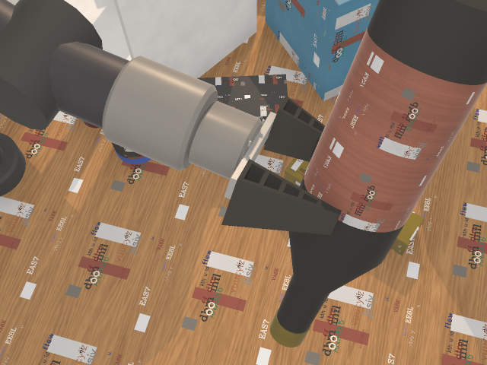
closer: pixel (361, 231) or pixel (116, 52) = pixel (361, 231)
closer: pixel (351, 58) or the bottle near (384, 143) = the bottle near (384, 143)
closer: pixel (406, 71) or pixel (284, 11) = pixel (406, 71)
closer: pixel (86, 290) or pixel (256, 144) = pixel (256, 144)
spatial distance the bottle near (384, 143) to pixel (86, 290) = 51.5 centimeters
